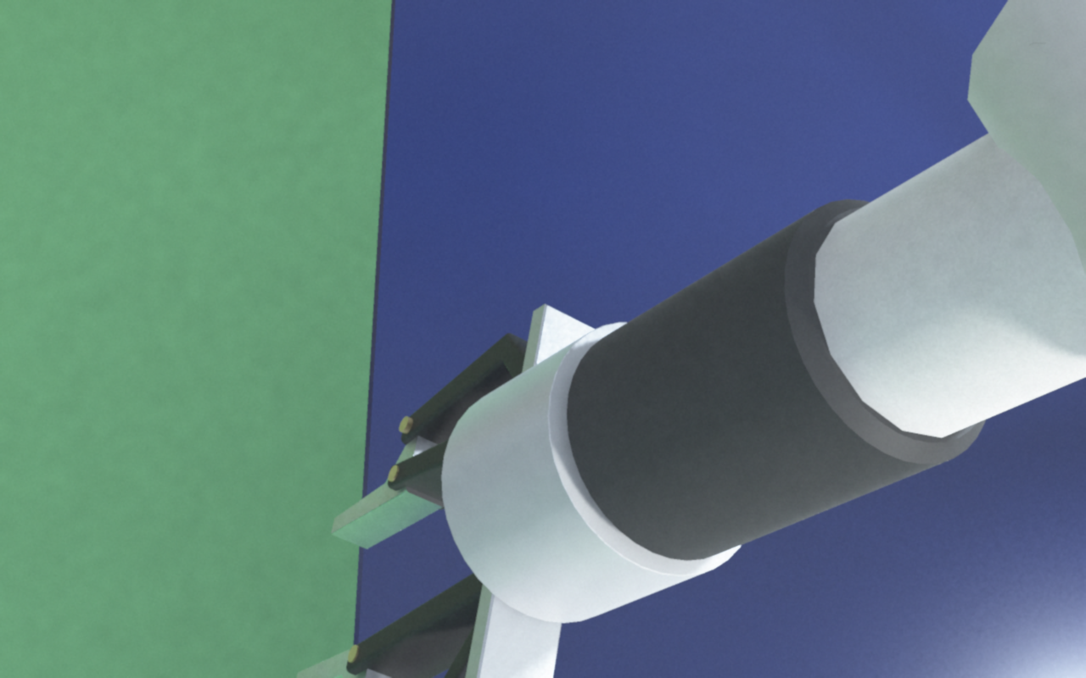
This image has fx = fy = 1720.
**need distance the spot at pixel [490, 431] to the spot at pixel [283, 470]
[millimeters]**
1014

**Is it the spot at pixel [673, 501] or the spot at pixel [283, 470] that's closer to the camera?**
spot at pixel [673, 501]

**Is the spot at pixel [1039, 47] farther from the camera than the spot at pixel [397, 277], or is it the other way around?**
spot at pixel [397, 277]

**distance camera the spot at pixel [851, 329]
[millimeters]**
295

